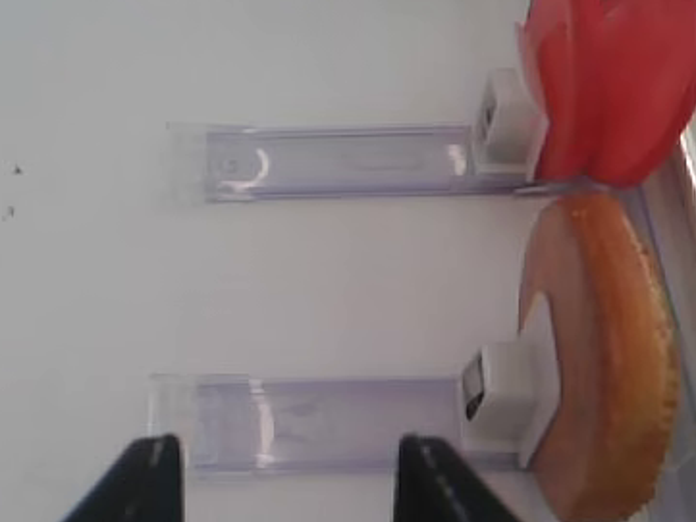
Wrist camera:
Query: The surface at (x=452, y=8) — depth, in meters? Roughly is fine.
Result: The camera is 0.46 meters from the surface at (x=452, y=8).
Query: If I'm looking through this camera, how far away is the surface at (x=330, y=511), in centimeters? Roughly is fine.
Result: The camera is 32 centimeters from the surface at (x=330, y=511).
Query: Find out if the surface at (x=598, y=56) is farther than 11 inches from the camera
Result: yes
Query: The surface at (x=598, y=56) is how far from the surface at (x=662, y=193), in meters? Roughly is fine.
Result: Just about 0.06 meters.
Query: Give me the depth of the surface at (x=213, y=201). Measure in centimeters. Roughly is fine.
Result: Depth: 40 centimeters.
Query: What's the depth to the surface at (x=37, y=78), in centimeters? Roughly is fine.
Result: Depth: 43 centimeters.
